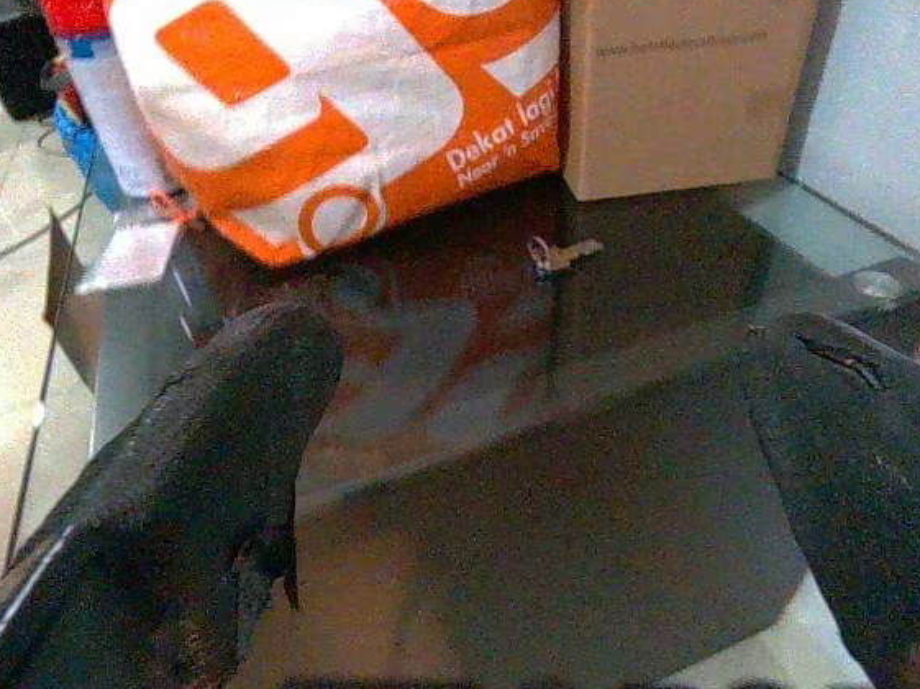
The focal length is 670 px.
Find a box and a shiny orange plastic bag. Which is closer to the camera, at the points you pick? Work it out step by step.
Box: at (696, 33), depth ≈ 47.3 cm
Shiny orange plastic bag: at (335, 50), depth ≈ 41.4 cm
Depths: 41.4 < 47.3
Closer: shiny orange plastic bag
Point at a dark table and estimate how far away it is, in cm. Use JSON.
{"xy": [696, 330], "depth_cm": 41.5}
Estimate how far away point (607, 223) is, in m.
0.51
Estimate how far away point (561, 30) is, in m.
0.51
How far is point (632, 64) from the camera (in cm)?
48.1
